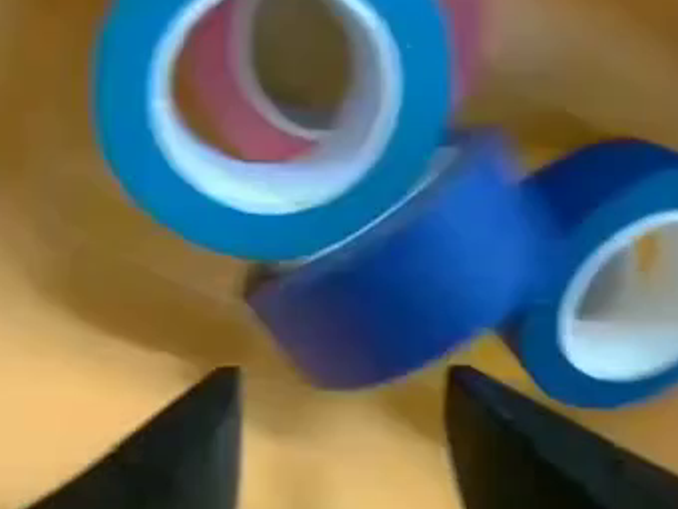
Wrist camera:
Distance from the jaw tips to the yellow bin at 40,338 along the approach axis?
3.8 centimeters more.
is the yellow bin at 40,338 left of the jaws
Yep.
